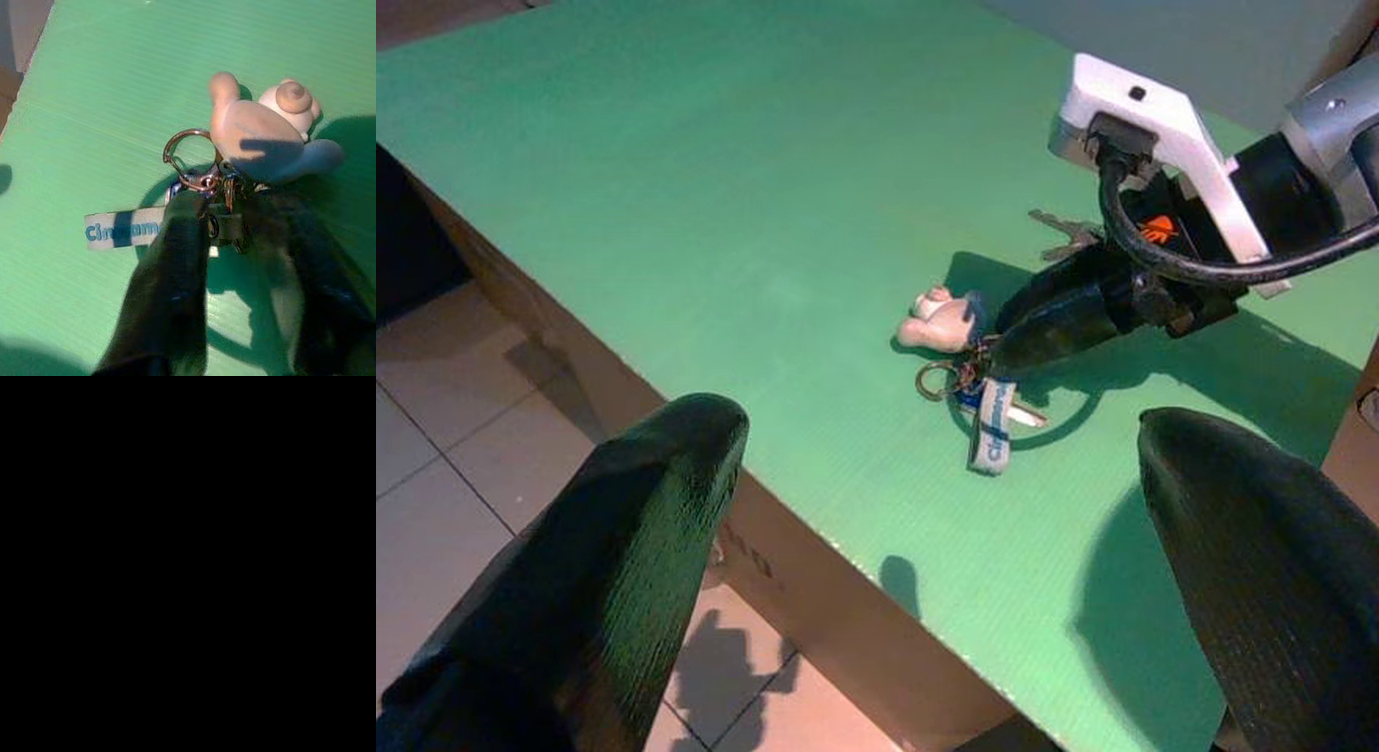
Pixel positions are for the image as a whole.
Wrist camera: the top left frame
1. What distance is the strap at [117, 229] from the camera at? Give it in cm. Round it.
It's 13 centimetres away.
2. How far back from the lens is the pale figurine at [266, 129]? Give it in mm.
Estimated at 105 millimetres.
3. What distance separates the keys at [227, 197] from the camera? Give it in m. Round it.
Depth: 0.12 metres.
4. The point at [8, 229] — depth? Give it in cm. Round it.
15 centimetres from the camera.
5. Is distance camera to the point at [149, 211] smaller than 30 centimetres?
yes
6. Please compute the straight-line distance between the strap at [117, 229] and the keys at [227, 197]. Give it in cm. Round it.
The distance is about 5 centimetres.
